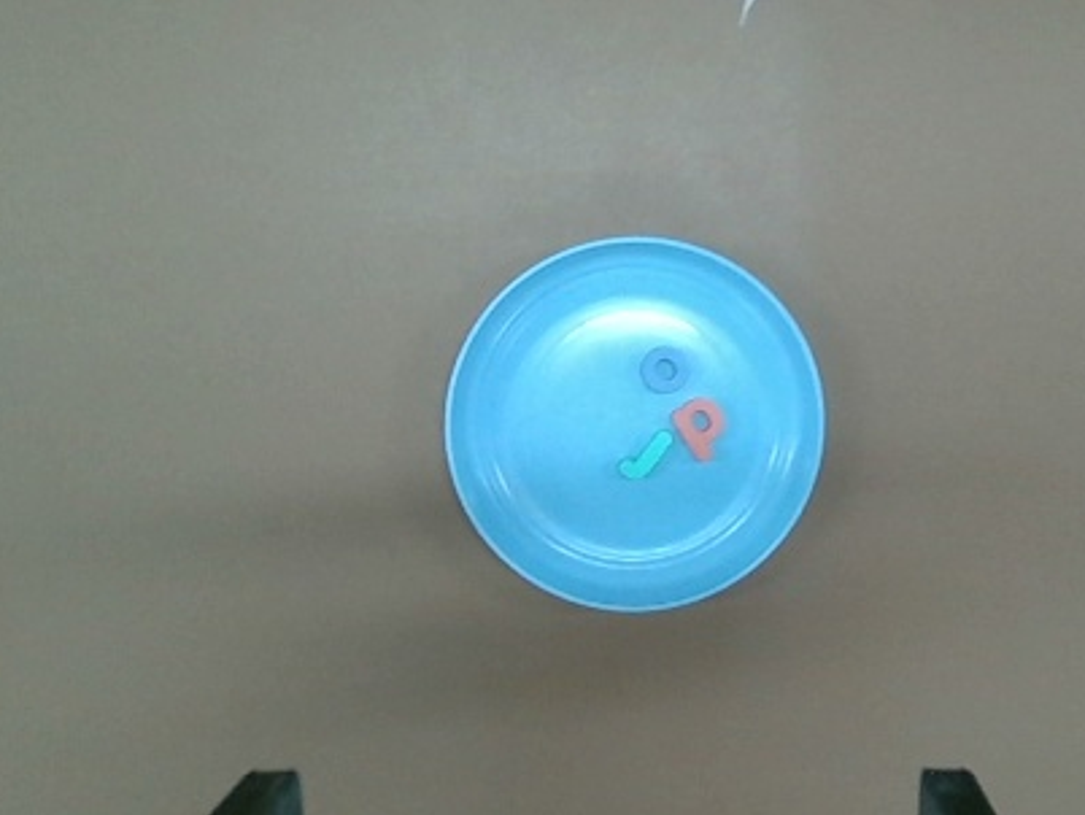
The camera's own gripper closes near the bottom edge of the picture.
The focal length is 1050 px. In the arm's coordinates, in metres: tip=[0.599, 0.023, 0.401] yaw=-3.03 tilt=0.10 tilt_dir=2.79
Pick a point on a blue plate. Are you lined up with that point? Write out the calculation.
Blue plate: pixel (632, 411)
Going straight down, the gripper lands at: (593, 416)
Gap right in the picture ≈ 0.021 m
Gap up in the picture ≈ 0.002 m
Picture right, in the arm's axes = (cos(yaw), sin(yaw)) = (cos(-3.03), sin(-3.03)) = (-0.994, -0.111)
Picture up, in the arm's axes = (-sin(yaw), cos(yaw)) = (0.111, -0.994)
Move = gap right * picture right + gap up * picture up = 0.021 * (-0.994, -0.111) + 0.002 * (0.111, -0.994) = (-0.021, -0.004) m
Target = tip + move = (0.599, 0.023) + (-0.021, -0.004) = (0.578, 0.019) m
Length of the move = sqrt((-0.021)^2 + (-0.004)^2) = 0.021 m
Lined up (within 0.02 m)? 0.021 >= 0.02, so no
